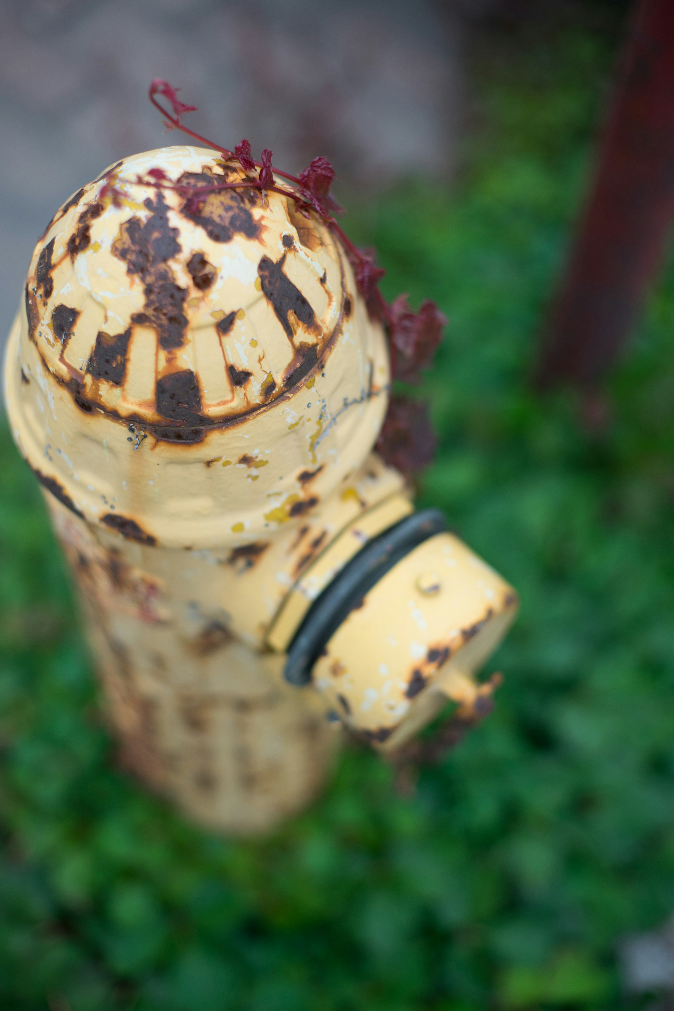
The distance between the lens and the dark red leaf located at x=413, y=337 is 61.8 cm.
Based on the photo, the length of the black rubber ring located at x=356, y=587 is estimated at 14.3 cm.
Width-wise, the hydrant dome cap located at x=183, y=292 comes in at 17.1 cm.
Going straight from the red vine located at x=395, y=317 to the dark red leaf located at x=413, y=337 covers 1.8 cm.
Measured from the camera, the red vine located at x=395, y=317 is 61.5 cm away.
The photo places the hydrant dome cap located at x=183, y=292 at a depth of 47.8 cm.
